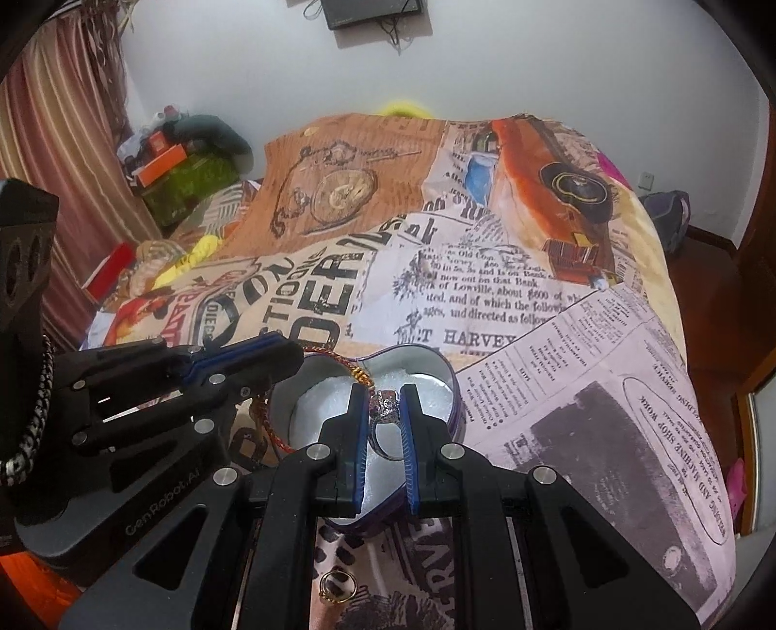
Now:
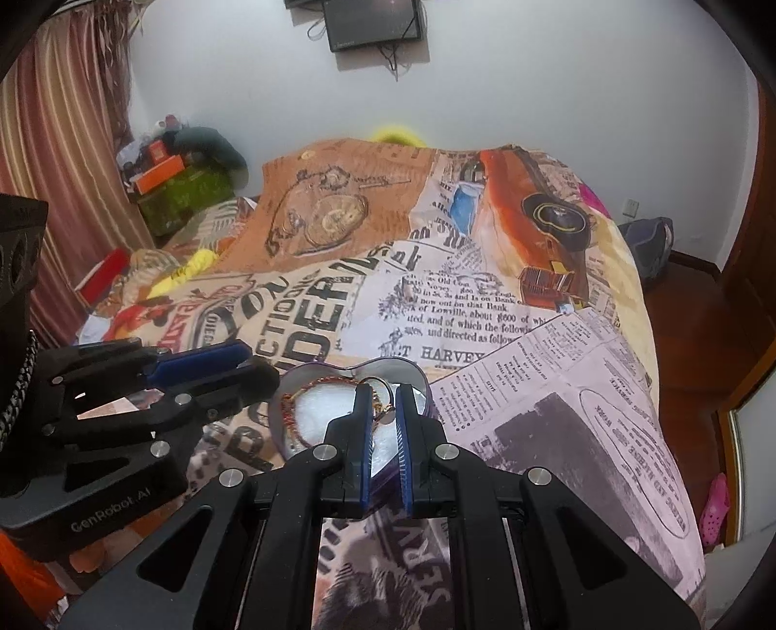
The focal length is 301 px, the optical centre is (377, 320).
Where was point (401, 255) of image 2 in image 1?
[416, 228]
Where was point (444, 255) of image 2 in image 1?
[463, 227]
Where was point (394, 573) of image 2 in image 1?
[416, 597]
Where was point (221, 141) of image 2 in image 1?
[223, 127]
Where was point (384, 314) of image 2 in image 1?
[400, 294]
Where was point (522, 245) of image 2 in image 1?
[542, 216]
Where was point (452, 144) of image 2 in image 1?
[461, 115]
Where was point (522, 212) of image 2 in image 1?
[540, 181]
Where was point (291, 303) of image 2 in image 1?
[295, 285]
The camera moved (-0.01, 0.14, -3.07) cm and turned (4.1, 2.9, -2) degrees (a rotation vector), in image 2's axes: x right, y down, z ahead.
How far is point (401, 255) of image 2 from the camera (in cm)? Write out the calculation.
Same point in image 1: (416, 228)
Lens distortion: small
Corrected for the turn = (416, 228) rotated by (-4.1, -2.9, 2) degrees = (403, 253)
Parallax in x = 403 − 401 = 2 px, too small to triangulate
Estimated depth ≈ 37.2 cm
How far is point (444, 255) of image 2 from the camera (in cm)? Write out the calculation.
Same point in image 1: (463, 227)
Lens distortion: small
Corrected for the turn = (463, 227) rotated by (-4.1, -2.9, 2) degrees = (448, 254)
Parallax in x = 448 − 444 = 4 px, too small to triangulate
Estimated depth ≈ 37.3 cm
